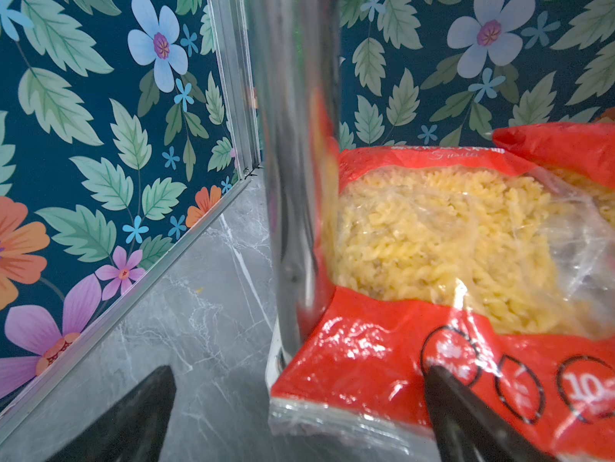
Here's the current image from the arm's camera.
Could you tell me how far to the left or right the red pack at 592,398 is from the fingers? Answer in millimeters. 98 right
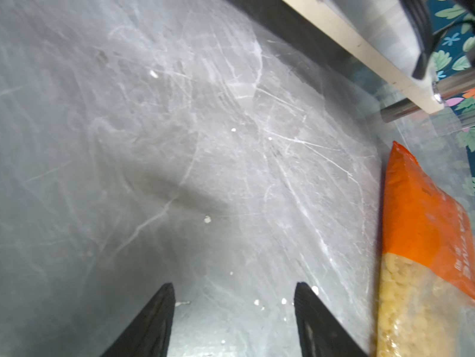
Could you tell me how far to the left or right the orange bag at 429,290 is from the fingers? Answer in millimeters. 222 right
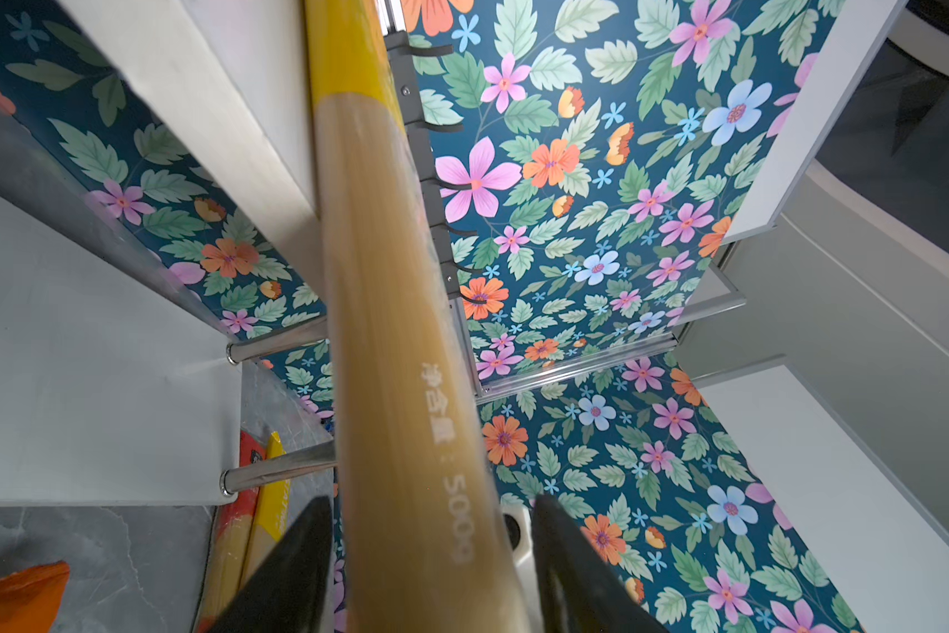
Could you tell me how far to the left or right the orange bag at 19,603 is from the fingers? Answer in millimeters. 283 left
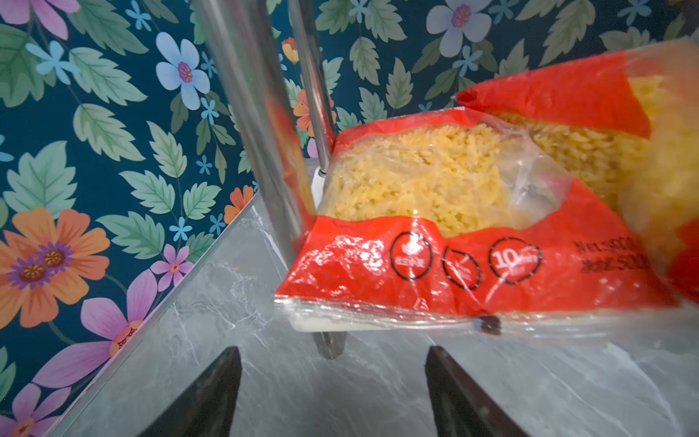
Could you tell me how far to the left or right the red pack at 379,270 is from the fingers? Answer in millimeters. 22 right
